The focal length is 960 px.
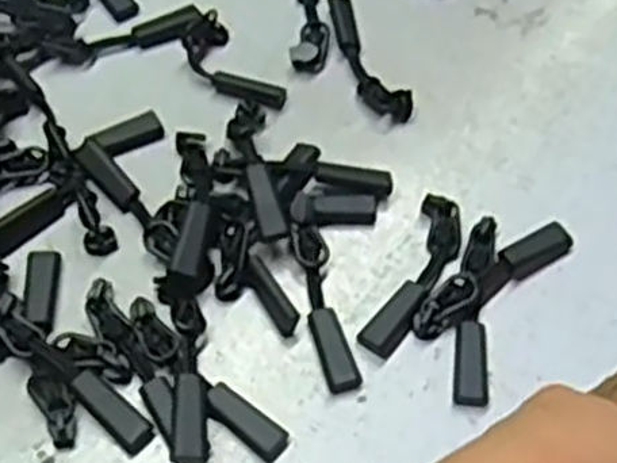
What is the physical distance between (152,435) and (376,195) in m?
0.10

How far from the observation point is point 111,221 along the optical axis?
0.28 metres

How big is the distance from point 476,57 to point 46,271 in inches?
6.32

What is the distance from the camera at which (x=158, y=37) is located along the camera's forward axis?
322 millimetres

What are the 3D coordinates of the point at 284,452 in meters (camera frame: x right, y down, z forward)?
(-0.006, 0.058, 0.249)

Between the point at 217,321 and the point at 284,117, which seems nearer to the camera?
the point at 217,321

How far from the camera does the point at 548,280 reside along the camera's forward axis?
0.923 feet

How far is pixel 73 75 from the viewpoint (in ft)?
1.04

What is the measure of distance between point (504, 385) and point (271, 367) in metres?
0.06

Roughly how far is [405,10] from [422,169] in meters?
0.07

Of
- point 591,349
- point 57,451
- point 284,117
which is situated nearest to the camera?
point 57,451

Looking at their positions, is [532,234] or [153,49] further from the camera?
[153,49]

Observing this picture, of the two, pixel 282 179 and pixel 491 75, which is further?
pixel 491 75

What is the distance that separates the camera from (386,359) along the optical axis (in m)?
0.27

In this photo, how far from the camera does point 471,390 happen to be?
25.8 cm

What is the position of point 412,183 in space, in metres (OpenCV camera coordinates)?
(0.032, -0.015, 0.298)

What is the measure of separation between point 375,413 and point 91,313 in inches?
3.24

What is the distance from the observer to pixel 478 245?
11.08 inches

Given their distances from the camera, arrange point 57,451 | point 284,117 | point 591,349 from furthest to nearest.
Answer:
1. point 284,117
2. point 591,349
3. point 57,451

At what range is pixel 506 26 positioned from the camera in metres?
0.34

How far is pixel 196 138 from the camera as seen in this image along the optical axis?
0.30m

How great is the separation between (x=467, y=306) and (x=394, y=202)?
0.04 m

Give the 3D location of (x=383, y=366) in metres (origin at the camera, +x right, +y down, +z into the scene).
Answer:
(0.021, 0.037, 0.264)
